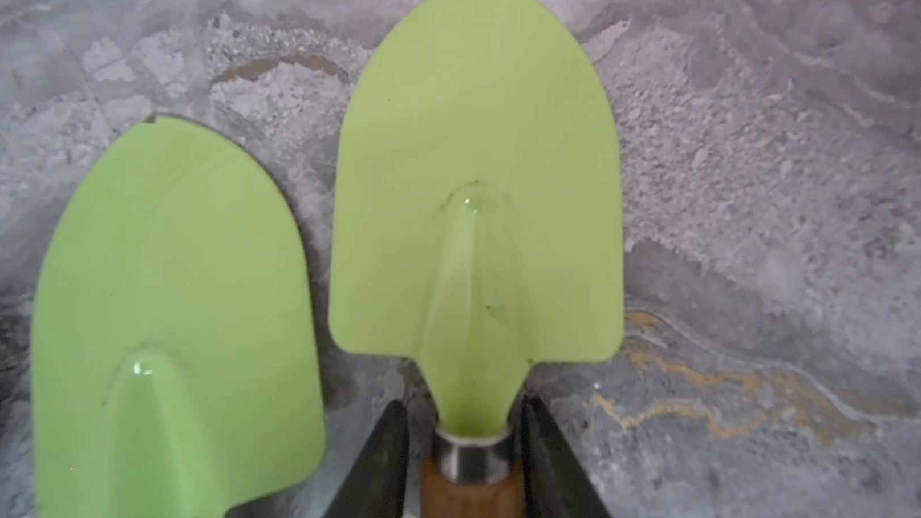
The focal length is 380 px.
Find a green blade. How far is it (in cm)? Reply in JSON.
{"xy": [177, 376], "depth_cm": 9.3}
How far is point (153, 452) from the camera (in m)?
0.092
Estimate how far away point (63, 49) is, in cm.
11.4
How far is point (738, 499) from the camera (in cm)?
9.8
